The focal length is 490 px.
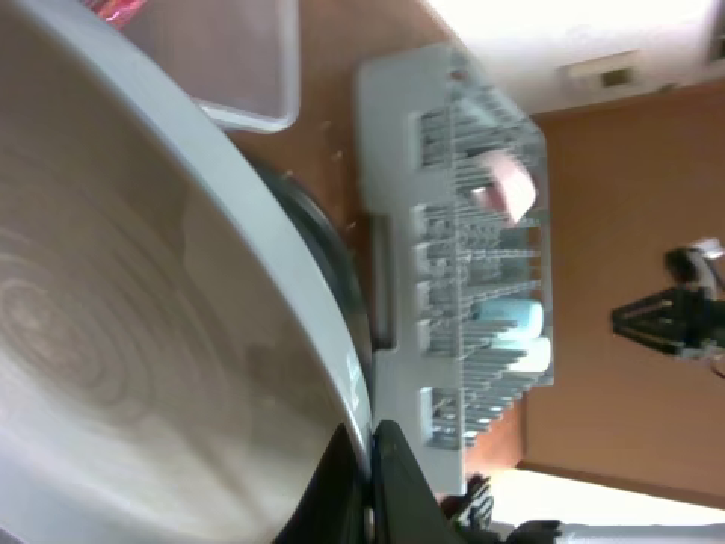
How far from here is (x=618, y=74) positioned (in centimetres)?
93.5

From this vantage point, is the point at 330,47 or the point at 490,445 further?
the point at 490,445

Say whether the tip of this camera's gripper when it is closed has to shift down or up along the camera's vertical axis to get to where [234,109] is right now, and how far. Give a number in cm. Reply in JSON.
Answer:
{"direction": "up", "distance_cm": 11.8}

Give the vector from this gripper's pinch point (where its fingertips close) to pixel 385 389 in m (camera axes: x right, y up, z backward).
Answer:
(0.024, -0.092, -0.431)

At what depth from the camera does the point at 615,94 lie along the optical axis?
3.366ft

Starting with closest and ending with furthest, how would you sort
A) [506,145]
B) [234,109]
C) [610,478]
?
[234,109], [506,145], [610,478]

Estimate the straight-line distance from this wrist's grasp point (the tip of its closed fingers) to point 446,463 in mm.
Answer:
441

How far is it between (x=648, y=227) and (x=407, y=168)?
75.9cm

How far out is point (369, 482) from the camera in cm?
7.4

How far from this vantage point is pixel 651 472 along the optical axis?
101.4 centimetres

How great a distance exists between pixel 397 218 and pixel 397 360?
0.149 meters

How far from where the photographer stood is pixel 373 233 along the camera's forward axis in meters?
0.539

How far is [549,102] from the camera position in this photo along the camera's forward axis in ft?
3.511

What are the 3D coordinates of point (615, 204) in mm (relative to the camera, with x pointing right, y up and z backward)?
(550, 146, -1052)

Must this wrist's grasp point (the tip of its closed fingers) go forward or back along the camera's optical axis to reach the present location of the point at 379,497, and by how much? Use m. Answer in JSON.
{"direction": "back", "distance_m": 0.029}

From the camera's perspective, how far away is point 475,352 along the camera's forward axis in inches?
30.52

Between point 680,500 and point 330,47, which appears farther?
point 680,500

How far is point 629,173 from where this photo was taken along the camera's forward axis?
103.8 cm

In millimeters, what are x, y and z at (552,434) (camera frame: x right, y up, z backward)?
(438, -376, -1120)

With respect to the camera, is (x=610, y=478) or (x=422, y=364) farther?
(x=610, y=478)

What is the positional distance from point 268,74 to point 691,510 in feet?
3.804

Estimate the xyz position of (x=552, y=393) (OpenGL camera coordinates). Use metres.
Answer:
(0.438, -0.281, -1.121)

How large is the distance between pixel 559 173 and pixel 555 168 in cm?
1.5

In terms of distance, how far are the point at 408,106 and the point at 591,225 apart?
74.0 centimetres

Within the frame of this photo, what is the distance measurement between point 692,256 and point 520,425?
2.124 ft

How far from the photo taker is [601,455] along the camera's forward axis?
41.91 inches

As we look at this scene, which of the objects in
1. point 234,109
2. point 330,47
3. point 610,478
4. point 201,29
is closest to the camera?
point 234,109
